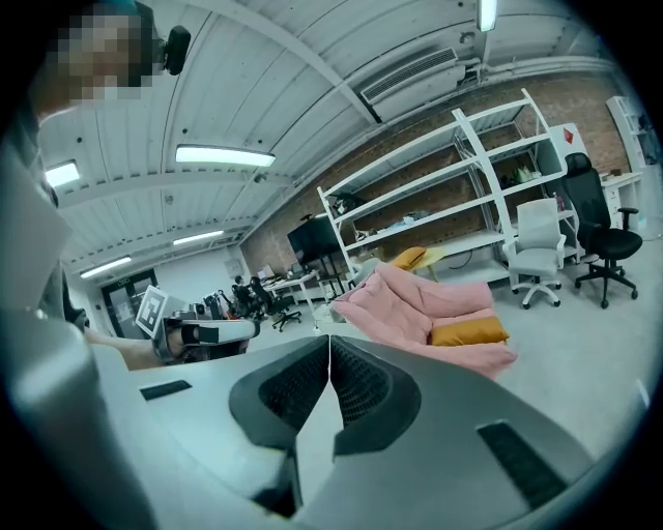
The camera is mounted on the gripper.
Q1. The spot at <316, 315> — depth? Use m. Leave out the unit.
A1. 2.771

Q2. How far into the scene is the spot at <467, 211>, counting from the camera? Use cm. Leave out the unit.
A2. 172.1

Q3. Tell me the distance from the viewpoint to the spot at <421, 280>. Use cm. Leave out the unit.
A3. 94.9

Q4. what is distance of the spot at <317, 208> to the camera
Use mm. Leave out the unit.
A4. 3142

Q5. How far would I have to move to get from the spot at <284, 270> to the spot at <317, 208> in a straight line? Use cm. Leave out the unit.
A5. 208.3

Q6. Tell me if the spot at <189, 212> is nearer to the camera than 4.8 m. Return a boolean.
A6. true

